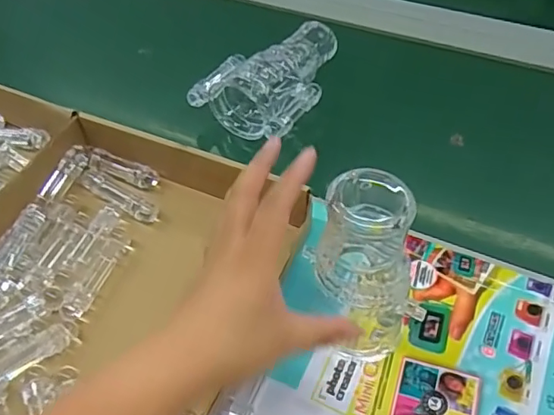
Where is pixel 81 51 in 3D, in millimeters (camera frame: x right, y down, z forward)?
(-412, -330, 1133)

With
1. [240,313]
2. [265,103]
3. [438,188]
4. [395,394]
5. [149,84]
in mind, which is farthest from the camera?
[149,84]

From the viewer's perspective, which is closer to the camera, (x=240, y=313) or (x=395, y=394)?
(x=240, y=313)

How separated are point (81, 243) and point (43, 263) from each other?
37mm

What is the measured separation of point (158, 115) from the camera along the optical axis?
1278mm

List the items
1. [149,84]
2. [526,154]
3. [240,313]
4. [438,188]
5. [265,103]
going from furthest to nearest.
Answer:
[149,84], [438,188], [526,154], [265,103], [240,313]

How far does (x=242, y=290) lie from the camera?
307 mm

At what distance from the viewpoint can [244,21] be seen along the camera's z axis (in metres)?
1.186

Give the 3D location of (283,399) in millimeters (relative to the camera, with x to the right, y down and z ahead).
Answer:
(5, 153, 429)

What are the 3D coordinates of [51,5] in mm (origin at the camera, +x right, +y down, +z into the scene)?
(-443, -396, 1054)

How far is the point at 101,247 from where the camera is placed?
509 mm

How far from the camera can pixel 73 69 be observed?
3.776ft

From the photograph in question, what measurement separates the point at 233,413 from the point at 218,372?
0.140 metres

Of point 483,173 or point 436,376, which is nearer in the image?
point 436,376

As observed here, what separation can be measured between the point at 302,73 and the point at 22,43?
0.715 meters

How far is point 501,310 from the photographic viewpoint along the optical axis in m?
0.461

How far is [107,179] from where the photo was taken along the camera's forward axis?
561 mm

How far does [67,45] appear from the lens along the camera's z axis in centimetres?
111.4

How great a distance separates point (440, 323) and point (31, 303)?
1.194 feet

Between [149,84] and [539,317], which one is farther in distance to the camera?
[149,84]

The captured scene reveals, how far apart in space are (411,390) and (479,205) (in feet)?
1.991

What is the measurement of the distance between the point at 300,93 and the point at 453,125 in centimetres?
42.6

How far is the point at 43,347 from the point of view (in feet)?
1.467
